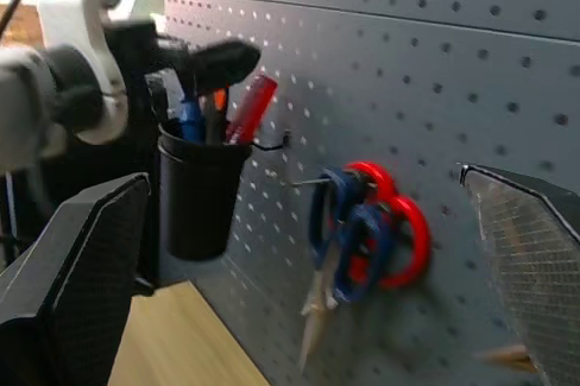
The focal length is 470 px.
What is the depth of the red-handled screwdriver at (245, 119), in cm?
38.7
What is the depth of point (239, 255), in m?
0.526
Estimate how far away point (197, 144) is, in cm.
37.6
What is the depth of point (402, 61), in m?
0.297
